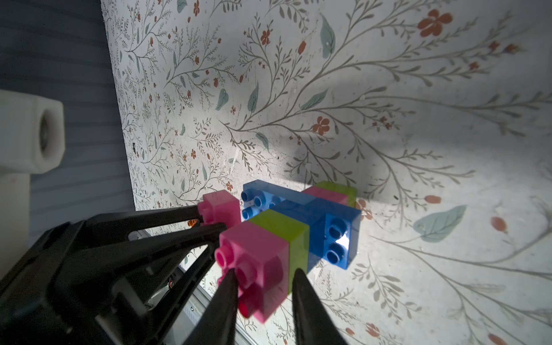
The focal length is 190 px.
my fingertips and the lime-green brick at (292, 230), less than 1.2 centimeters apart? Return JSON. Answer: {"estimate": false}
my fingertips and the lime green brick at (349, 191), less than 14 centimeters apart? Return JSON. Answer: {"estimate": true}
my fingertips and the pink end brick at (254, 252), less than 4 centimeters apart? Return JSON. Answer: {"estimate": true}
